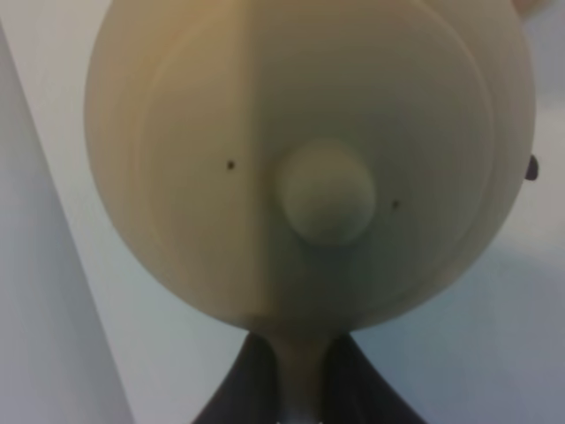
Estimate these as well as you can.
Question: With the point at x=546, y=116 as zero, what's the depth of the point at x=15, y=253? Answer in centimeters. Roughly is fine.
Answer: 11 cm

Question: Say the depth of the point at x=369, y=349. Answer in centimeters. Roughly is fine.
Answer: 24 cm

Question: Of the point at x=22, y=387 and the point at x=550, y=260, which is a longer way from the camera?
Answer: the point at x=22, y=387

